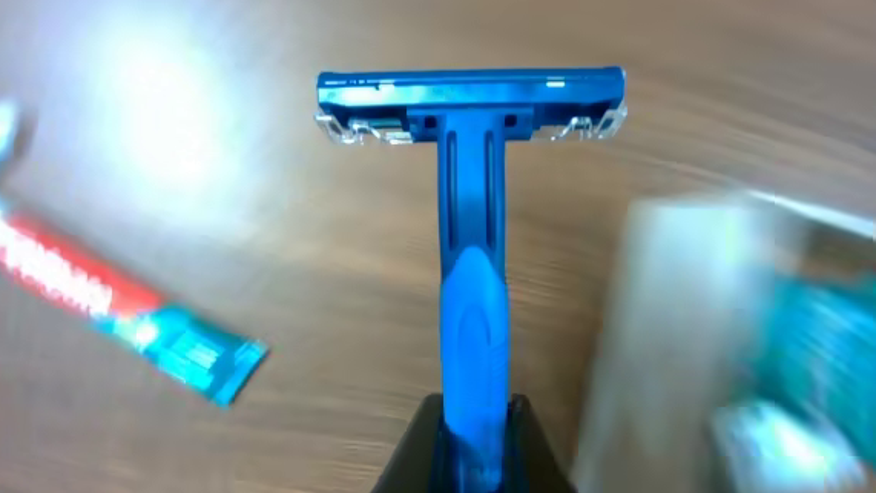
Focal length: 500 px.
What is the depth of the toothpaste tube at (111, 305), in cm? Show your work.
Physical size ~ 2.8 cm
Edge pixels: (99, 329), (128, 275)
Size in pixels = sqrt((128 - 99)**2 + (329 - 275)**2) = 61 px
Depth = focal length * physical size / size in pixels = 500 * 2.8 / 61 = 23.0 cm
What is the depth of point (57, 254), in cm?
23.7
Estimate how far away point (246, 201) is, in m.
0.26
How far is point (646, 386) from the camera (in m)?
0.29
